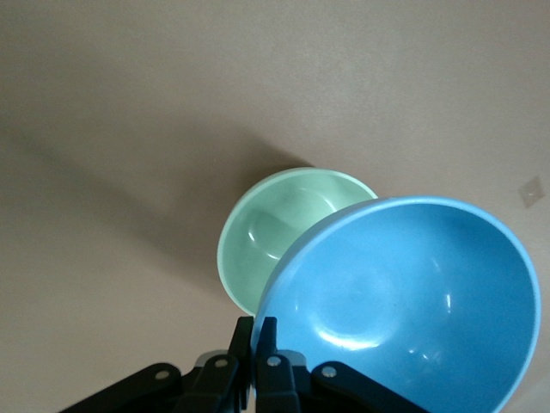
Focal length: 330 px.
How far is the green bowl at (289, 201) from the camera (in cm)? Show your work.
Physical span: about 12.5 cm
Opposite edges: (221, 281), (336, 171)
Span in the image = sqrt((336 - 221)^2 + (281 - 171)^2) = 159 px
Distance from the camera = focal length * physical span / span in the image = 330 * 12.5 / 159 = 25.9 cm
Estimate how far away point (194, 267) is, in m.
0.298
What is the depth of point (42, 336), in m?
0.296
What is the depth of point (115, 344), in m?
0.314
